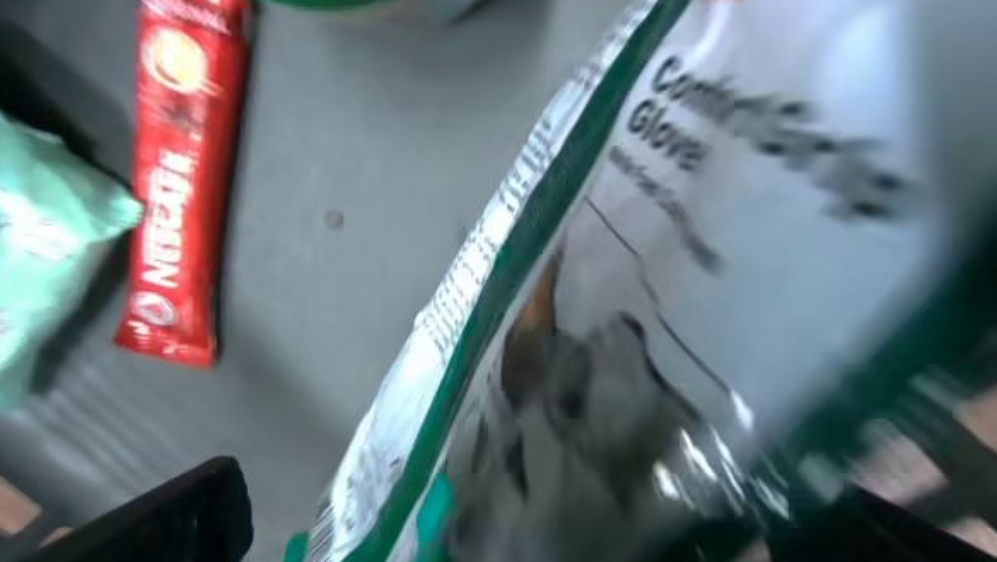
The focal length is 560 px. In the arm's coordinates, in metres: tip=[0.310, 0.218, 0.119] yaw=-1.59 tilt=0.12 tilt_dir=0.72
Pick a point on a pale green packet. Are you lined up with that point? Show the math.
Pale green packet: pixel (50, 209)
Going straight down, the gripper lands at: (539, 281)
Gap right in the image ≈ -0.146 m
Gap up in the image ≈ 0.028 m
Image right, in the arm's axes = (cos(yaw), sin(yaw)) = (cos(-1.59), sin(-1.59)) = (-0.019, -1.000)
Image up, in the arm's axes = (-sin(yaw), cos(yaw)) = (1.000, -0.019)
Move = gap right × image right + gap up × image up = -0.146 × (-0.019, -1.000) + 0.028 × (1.000, -0.019) = (0.031, 0.145) m
Target = tip + move = (0.310, 0.218) + (0.031, 0.145) = (0.341, 0.363) m
Length of the move = √(0.031² + 0.145²) = 0.148 m
Lined up (within 0.02 m)? 0.148 ≥ 0.02, so no
